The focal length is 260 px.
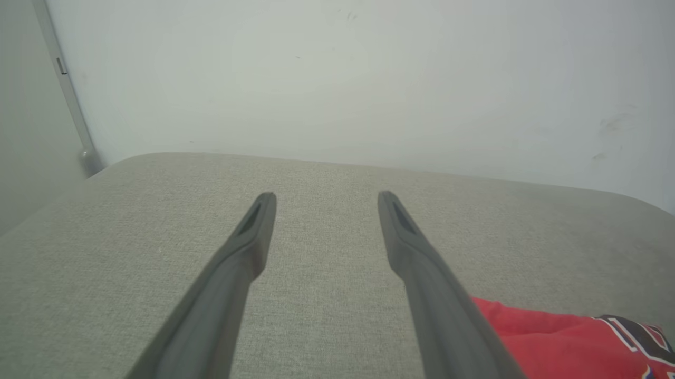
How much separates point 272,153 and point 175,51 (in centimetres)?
31.1

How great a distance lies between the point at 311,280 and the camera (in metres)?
0.24

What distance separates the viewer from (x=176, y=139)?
67.3 cm

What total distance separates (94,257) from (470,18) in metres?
0.73

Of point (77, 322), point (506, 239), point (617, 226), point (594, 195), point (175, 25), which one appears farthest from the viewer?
point (175, 25)

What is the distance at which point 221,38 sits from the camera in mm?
550

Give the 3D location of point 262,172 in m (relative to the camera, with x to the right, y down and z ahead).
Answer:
(-0.121, -0.015, 0.422)

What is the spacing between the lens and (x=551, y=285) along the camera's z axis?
0.27 metres

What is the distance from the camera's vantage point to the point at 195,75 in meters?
0.59

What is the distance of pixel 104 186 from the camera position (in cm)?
35.3

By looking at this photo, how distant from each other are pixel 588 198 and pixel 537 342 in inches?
16.65

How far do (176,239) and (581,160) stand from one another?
0.97 m

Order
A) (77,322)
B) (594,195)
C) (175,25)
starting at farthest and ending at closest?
(175,25) > (594,195) > (77,322)

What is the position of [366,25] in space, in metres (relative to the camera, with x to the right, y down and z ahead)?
(0.062, -0.329, 0.540)

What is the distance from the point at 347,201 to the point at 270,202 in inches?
10.56

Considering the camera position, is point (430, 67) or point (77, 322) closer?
point (77, 322)

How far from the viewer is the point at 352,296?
0.766ft

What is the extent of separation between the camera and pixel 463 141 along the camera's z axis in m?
0.67

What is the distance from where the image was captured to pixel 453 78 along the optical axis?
59.3 centimetres

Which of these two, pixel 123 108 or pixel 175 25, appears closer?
pixel 175 25

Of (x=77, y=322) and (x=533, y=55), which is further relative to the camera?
(x=533, y=55)

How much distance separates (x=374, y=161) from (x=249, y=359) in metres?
0.56

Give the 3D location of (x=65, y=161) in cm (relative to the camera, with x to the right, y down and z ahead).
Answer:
(-66.6, -4.9, 60.3)
